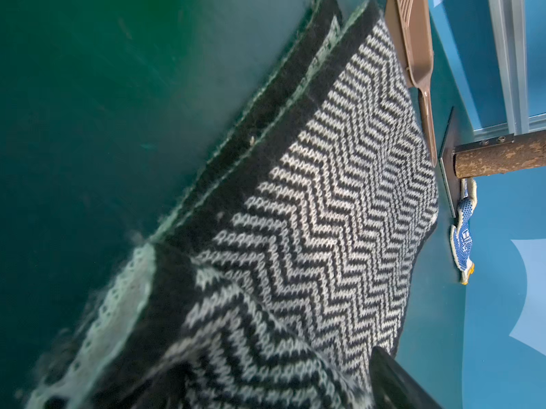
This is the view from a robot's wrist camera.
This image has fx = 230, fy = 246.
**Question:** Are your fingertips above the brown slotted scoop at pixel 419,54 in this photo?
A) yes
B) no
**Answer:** B) no

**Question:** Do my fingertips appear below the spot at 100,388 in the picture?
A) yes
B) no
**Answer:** B) no

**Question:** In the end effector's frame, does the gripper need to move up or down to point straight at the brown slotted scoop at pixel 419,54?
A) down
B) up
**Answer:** B) up

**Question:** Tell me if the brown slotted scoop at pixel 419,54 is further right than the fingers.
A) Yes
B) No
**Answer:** A) Yes

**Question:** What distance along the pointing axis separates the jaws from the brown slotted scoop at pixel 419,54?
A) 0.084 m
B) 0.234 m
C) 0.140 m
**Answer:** B) 0.234 m

